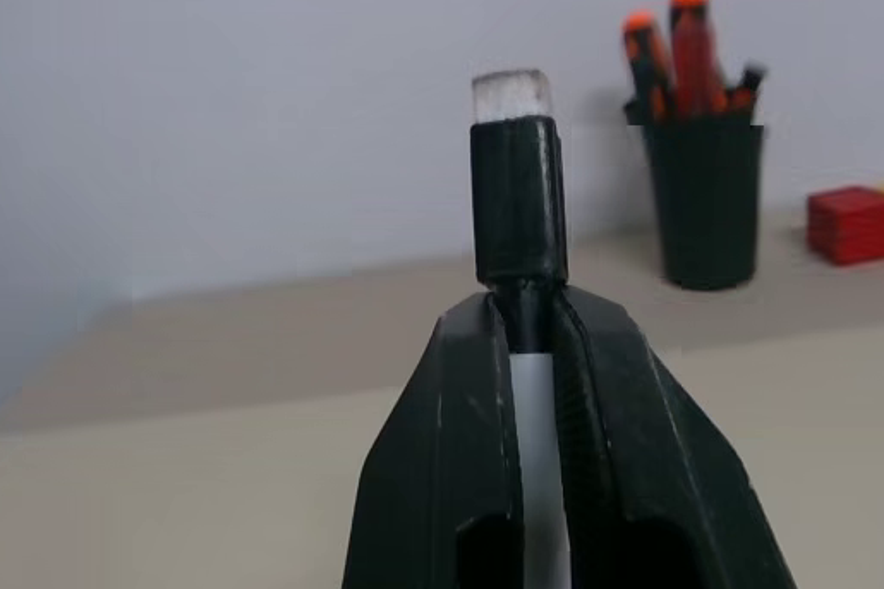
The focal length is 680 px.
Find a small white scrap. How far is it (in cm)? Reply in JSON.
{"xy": [505, 95], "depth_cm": 11.4}
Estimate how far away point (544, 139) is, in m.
0.11
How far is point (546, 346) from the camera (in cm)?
9.5
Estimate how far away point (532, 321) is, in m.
0.10
